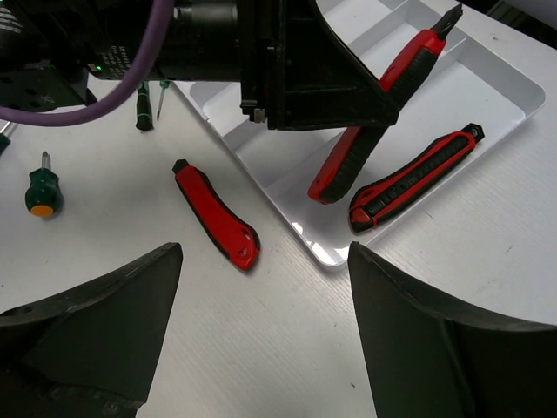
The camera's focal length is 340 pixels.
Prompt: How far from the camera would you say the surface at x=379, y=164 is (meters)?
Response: Approximately 0.354 meters.

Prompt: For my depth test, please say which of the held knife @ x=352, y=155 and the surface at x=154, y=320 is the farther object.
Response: The held knife @ x=352, y=155.

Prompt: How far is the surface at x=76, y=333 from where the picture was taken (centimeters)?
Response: Approximately 7.3 centimeters.

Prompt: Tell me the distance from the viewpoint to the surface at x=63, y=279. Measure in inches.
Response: Approximately 15.2 inches.

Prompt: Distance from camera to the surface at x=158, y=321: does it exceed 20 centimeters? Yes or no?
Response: No.

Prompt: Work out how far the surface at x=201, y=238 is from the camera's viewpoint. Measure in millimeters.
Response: Approximately 369 millimeters.

